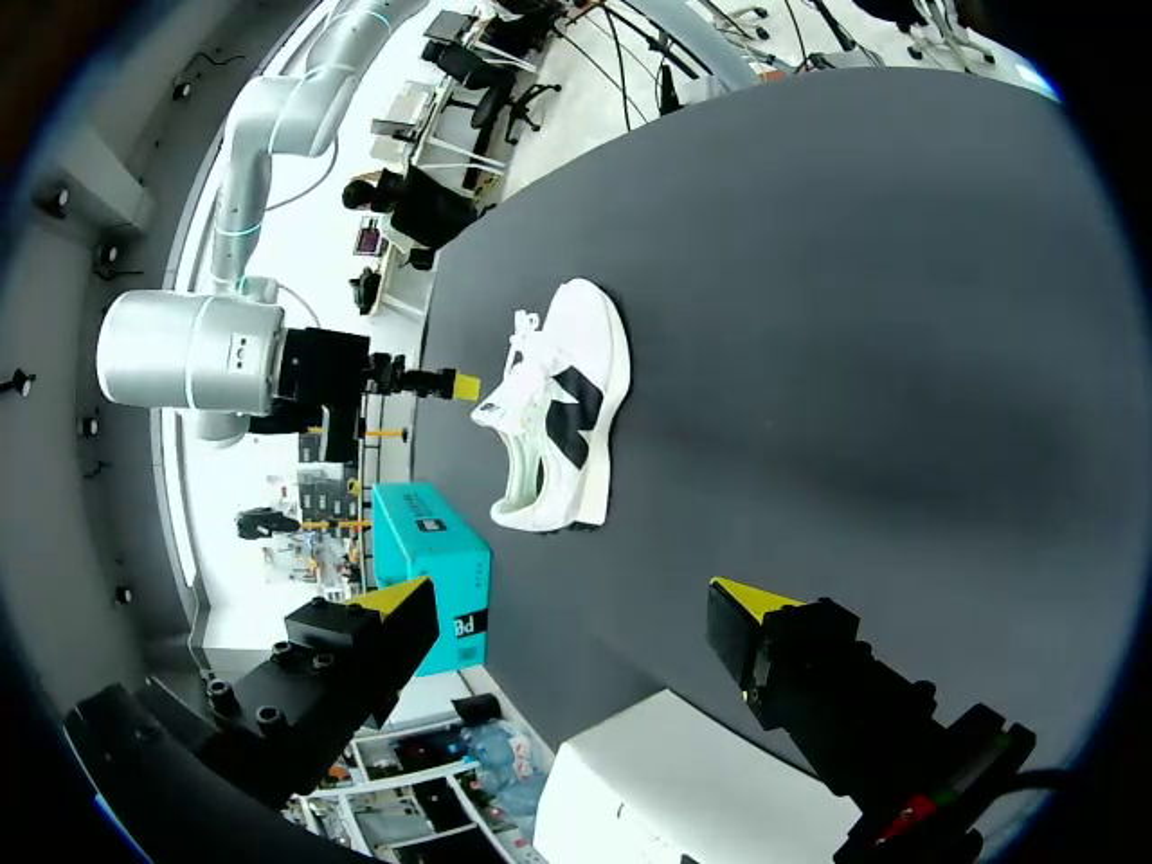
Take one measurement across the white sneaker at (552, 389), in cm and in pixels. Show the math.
Physical span ≈ 28.3 cm
Opposite edges: (527, 529), (572, 281)
Span in the image = √((572 − 527)² + (529 − 281)²) = 252 px
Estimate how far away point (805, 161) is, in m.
0.227
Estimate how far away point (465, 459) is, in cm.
75.7
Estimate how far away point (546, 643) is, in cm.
51.7
